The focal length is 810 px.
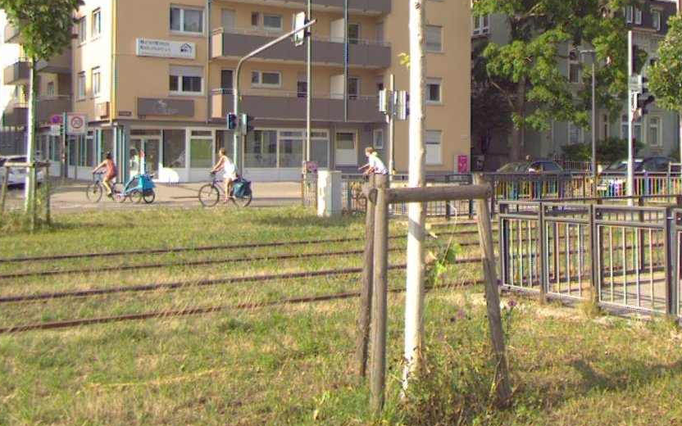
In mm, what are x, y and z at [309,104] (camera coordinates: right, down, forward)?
(-1579, -5199, 39686)

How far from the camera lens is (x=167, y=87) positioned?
37429mm

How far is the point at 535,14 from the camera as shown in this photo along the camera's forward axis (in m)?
46.3

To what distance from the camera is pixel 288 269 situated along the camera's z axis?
9997 millimetres

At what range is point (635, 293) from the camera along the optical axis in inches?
317

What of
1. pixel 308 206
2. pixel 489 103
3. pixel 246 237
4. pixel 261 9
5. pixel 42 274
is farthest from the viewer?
pixel 489 103

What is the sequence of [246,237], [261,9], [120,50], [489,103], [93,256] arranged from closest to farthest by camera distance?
[93,256] < [246,237] < [120,50] < [261,9] < [489,103]

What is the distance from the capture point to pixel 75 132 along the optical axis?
43144 mm

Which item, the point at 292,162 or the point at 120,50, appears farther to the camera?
the point at 292,162

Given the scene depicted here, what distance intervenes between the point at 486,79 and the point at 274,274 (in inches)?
1637

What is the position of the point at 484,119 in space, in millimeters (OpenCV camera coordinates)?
(8680, -5470, 48501)

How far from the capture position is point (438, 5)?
4361cm

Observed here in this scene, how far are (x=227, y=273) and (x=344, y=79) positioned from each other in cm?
3368

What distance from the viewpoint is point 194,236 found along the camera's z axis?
44.0ft

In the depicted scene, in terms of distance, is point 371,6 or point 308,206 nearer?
point 308,206

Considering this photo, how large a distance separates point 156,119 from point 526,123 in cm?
2439

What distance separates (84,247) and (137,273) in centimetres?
256

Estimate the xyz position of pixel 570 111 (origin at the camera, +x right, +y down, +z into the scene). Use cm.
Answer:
(1279, -551, 4492)

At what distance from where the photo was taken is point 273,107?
3866 centimetres

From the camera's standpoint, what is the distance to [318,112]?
41.3 m

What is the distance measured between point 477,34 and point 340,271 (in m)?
39.6

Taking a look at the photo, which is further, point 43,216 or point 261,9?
point 261,9

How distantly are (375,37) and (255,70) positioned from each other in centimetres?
714
